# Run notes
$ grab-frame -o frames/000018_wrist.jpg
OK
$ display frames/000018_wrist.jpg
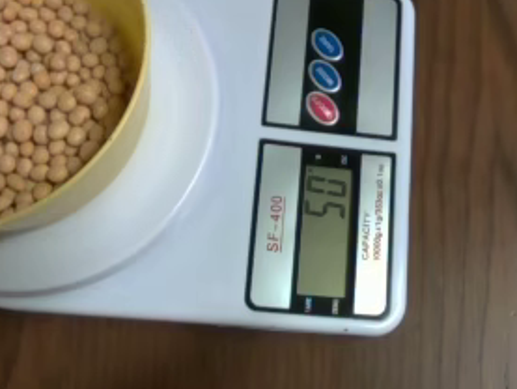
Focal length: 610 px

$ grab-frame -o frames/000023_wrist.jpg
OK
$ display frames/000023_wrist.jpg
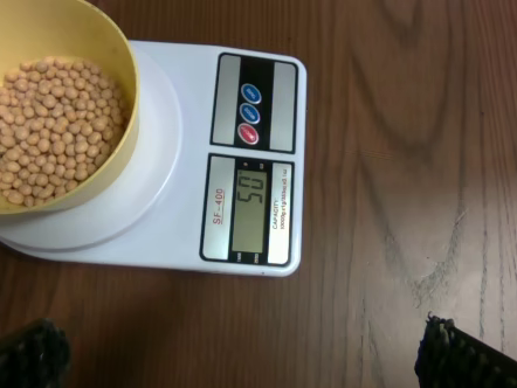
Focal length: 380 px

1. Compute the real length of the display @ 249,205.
5.2 cm.
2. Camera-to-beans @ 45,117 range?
21.8 cm.
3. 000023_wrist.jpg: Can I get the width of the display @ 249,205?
2.1 cm.
